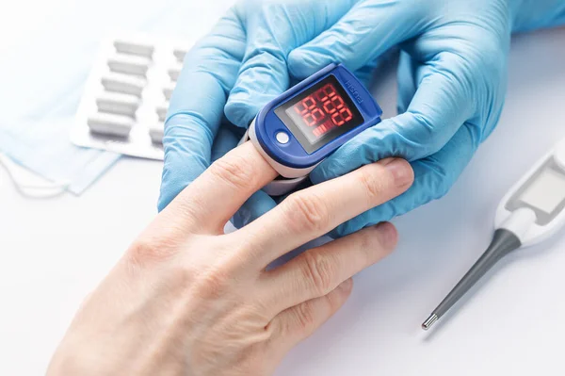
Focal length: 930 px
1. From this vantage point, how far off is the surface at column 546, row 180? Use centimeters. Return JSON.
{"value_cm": 43.5}
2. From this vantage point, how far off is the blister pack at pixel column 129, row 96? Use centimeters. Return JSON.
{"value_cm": 48.0}
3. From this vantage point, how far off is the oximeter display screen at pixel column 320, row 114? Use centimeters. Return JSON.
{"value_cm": 40.0}
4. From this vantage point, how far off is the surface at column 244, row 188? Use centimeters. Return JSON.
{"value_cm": 38.9}
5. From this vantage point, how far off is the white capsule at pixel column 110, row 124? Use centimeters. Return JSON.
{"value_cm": 47.0}
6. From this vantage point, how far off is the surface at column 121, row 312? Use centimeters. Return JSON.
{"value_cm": 37.9}
